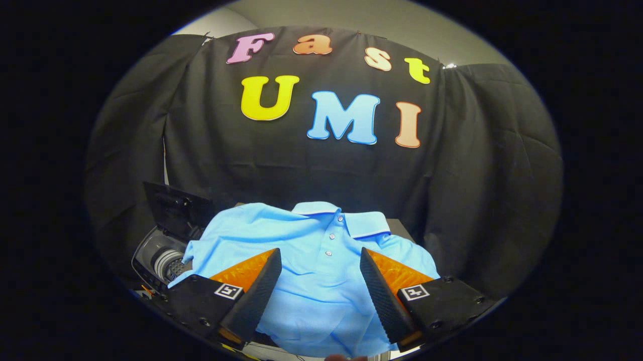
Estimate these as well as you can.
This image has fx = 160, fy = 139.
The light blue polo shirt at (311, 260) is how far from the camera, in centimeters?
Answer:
20.1 centimetres
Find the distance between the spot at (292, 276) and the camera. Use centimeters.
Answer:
17.0 centimetres
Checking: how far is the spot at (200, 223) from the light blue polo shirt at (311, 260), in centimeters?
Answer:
35.8 centimetres
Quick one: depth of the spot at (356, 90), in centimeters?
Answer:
71.8 centimetres
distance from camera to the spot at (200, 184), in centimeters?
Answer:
76.6 centimetres
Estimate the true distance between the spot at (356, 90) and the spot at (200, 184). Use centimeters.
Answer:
106.5 centimetres
